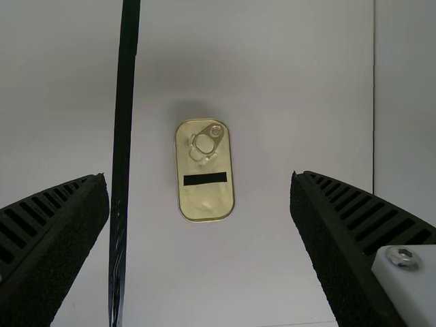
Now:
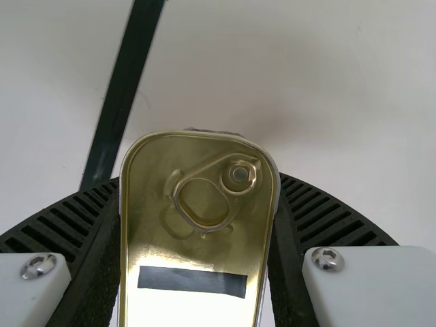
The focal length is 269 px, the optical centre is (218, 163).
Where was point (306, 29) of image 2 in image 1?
[211, 50]
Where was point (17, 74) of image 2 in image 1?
[60, 113]
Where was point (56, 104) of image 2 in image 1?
[87, 123]
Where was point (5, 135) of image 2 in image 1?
[60, 149]
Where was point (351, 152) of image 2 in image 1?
[255, 104]
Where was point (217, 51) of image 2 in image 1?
[169, 72]
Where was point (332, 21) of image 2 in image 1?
[222, 43]
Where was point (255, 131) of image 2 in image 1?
[202, 107]
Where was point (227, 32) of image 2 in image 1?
[171, 61]
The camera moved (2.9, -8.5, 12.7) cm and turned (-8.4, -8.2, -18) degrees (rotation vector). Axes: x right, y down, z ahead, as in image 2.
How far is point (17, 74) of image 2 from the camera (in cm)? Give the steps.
Same point in image 1: (60, 113)
Lens distortion: small
Corrected for the turn = (60, 113) rotated by (8.4, 8.2, 18) degrees = (129, 36)
Shift in x = 129 - 17 = 112 px
Pixels from centre = 129 - 218 = -89 px
Depth = (focal length * move right - pixels from centre * move ahead) / shift = (269 * 2.9 - (-89) * 12.7) / 112 = (780.1 - (-1130.3)) / 112 = 1910.4 / 112 = 17.1 cm
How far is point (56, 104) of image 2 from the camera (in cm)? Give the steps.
Same point in image 1: (87, 123)
Lens distortion: small
Corrected for the turn = (87, 123) rotated by (8.4, 8.2, 18) degrees = (151, 53)
Shift in x = 151 - 56 = 95 px
Pixels from centre = 151 - 218 = -67 px
Depth = (focal length * move right - pixels from centre * move ahead) / shift = (269 * 2.9 - (-67) * 12.7) / 95 = (780.1 - (-850.9)) / 95 = 1631 / 95 = 17.2 cm
